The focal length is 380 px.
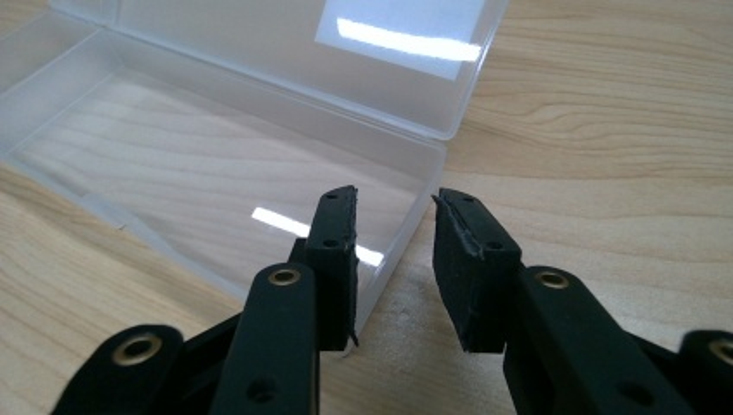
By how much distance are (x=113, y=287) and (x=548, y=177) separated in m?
0.154

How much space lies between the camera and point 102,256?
0.129 meters

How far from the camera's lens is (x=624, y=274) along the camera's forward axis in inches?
4.51

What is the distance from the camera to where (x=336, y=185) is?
139 mm

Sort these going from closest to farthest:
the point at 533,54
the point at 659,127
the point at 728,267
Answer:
the point at 728,267 → the point at 659,127 → the point at 533,54

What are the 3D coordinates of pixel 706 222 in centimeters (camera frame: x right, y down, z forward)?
(11.1, 0.5, 12.2)

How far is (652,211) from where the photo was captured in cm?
12.5

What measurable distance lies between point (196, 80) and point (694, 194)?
0.661ft

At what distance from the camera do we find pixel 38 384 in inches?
4.23

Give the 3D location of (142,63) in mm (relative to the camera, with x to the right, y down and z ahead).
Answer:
(-107, -69, 180)

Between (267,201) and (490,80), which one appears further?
(490,80)

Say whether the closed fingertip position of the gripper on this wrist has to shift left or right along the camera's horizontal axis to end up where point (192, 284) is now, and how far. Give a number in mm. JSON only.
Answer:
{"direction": "left", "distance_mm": 65}

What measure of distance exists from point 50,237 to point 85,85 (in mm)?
83

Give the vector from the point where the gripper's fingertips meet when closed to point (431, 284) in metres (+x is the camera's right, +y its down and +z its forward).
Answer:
(0.011, 0.017, 0.004)

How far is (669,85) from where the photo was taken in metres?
0.157

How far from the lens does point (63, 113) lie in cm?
17.0

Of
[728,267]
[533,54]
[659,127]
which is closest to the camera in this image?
[728,267]

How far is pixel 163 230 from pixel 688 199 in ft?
0.599

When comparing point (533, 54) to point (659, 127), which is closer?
point (659, 127)

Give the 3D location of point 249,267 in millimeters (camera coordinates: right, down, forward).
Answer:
(-38, 20, 124)

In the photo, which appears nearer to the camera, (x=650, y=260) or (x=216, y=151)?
(x=650, y=260)

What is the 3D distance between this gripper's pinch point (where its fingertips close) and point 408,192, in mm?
21

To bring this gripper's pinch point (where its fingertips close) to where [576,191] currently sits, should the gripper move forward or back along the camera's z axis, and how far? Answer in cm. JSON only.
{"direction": "forward", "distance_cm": 1.9}

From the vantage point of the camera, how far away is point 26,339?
115mm

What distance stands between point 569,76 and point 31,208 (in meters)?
0.225

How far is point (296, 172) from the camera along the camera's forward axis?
0.144 meters
